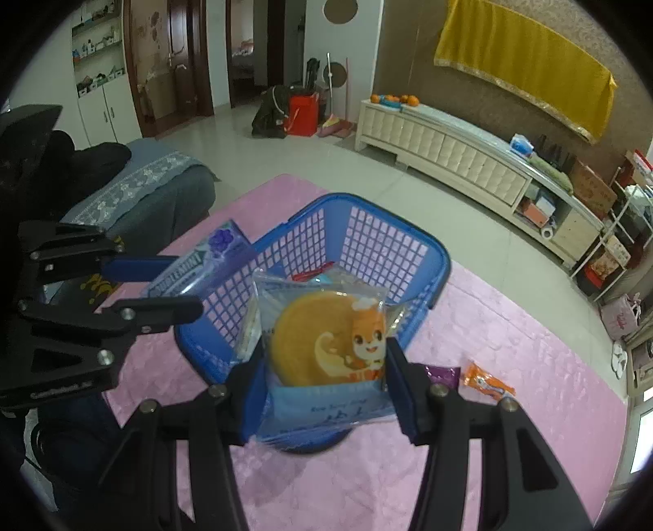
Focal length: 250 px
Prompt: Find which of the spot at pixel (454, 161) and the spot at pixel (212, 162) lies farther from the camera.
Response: spot at pixel (212, 162)

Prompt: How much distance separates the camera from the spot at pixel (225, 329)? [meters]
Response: 0.26

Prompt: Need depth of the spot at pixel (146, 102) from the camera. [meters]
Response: 1.97

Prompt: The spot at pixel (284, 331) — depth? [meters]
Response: 0.10

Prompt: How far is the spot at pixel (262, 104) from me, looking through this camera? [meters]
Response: 1.48

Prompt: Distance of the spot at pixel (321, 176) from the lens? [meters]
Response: 1.36

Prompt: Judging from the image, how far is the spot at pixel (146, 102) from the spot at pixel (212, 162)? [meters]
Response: 2.19

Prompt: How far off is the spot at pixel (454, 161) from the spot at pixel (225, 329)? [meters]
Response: 1.48

